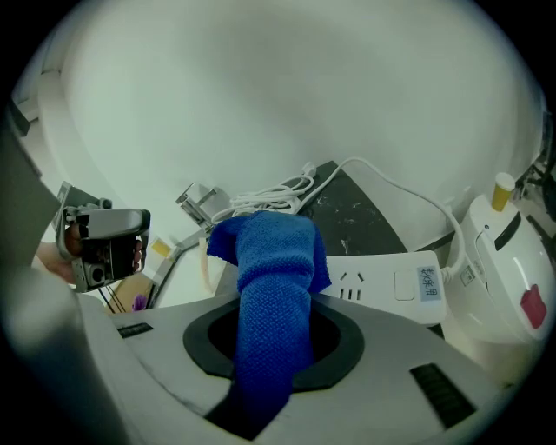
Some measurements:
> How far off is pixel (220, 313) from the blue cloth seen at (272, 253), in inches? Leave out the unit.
1.8
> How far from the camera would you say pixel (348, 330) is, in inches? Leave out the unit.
1.9
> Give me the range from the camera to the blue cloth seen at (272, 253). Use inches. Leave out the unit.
3.1
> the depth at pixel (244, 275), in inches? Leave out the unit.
2.8
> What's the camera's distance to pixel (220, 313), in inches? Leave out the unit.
2.4
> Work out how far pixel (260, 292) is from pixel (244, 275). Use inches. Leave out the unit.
0.6
